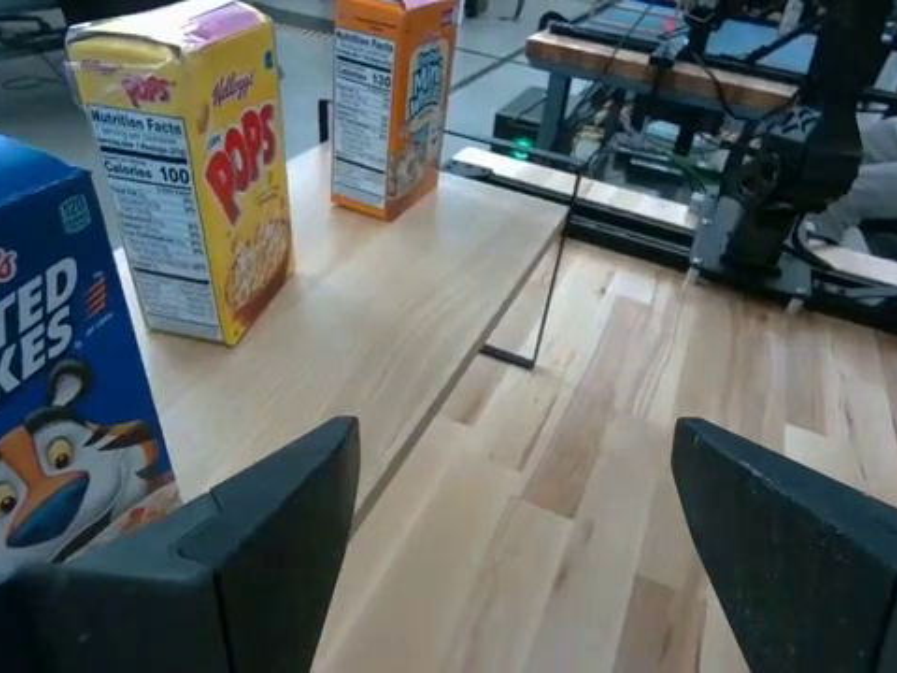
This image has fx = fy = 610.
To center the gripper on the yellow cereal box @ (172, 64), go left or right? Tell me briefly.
Easy: left.

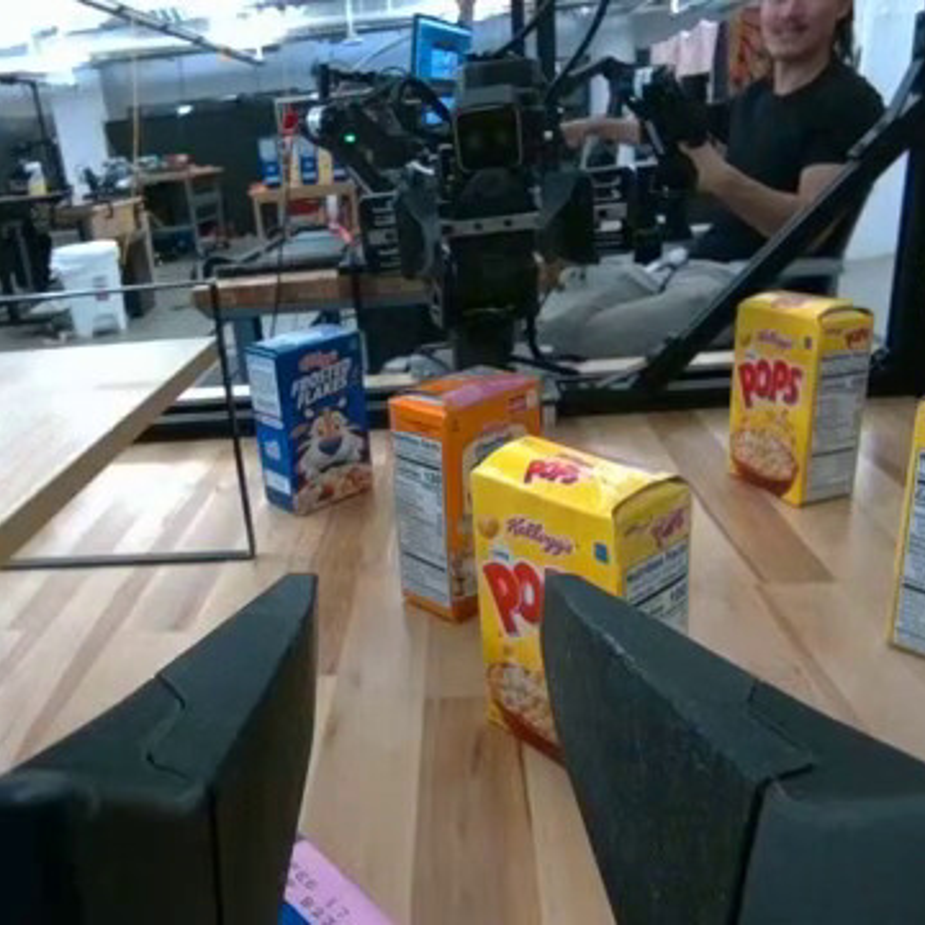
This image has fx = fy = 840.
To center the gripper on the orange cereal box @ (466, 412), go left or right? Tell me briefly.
Easy: right.

